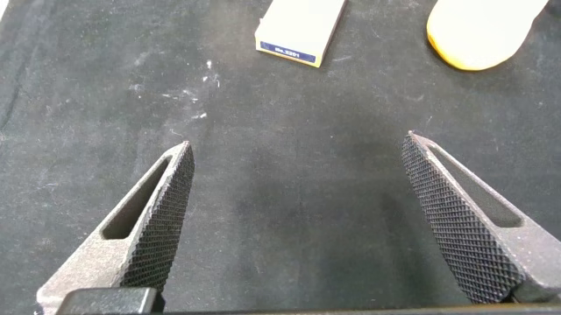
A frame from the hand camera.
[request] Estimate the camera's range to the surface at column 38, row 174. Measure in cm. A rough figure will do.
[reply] about 21 cm
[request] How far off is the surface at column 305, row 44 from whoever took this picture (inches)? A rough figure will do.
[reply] about 9 in
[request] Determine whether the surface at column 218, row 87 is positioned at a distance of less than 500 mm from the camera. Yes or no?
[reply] yes
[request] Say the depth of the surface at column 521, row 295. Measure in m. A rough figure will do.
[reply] about 0.07 m
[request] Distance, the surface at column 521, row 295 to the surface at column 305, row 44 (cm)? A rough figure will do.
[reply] about 22 cm
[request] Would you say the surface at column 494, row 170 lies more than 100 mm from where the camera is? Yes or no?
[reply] yes
